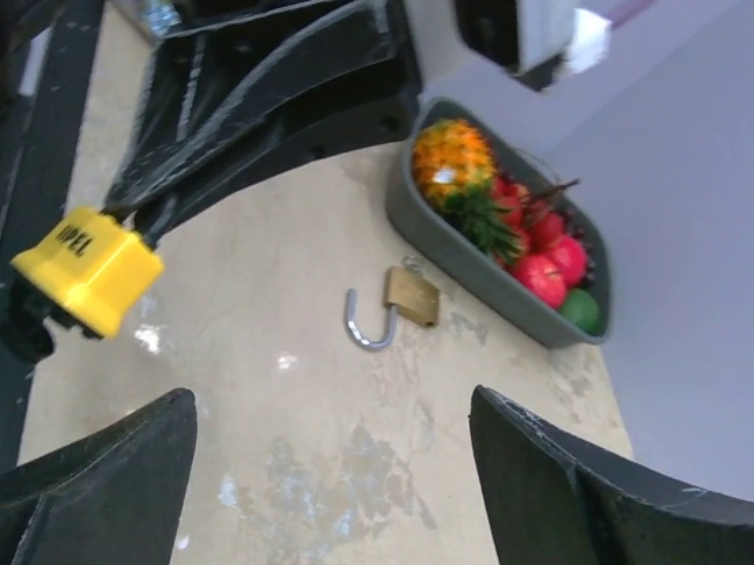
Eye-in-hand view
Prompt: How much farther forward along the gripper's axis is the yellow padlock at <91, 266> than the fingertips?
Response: ~50 mm

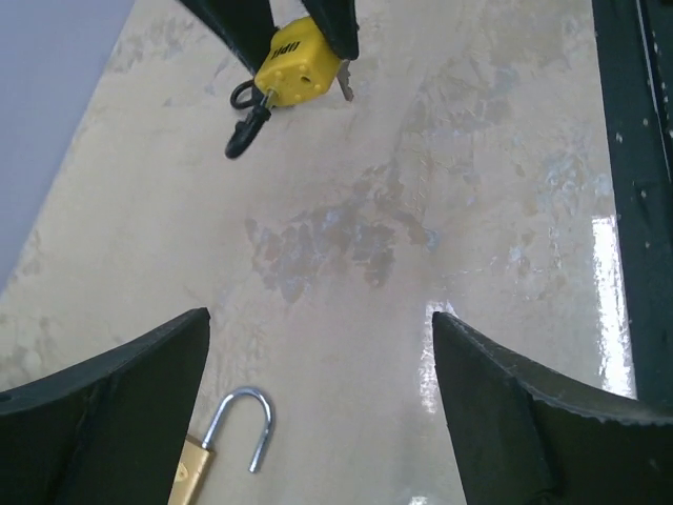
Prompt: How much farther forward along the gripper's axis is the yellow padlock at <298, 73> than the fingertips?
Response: ~128 mm

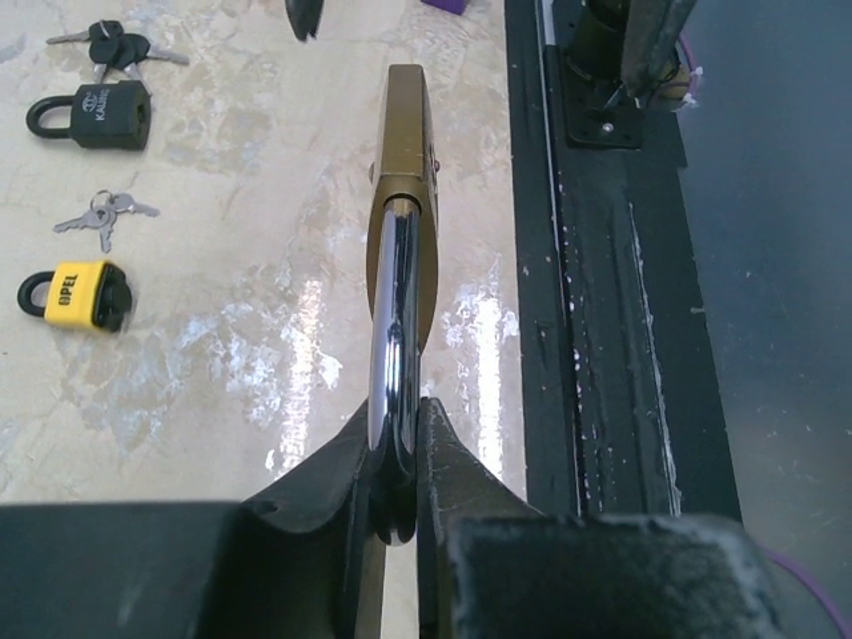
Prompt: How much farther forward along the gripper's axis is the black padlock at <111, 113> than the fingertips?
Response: ~311 mm

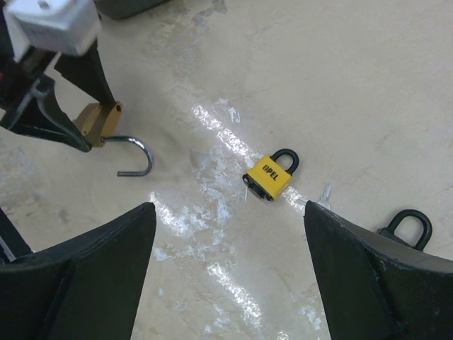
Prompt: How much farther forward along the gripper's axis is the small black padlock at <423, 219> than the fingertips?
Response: ~75 mm

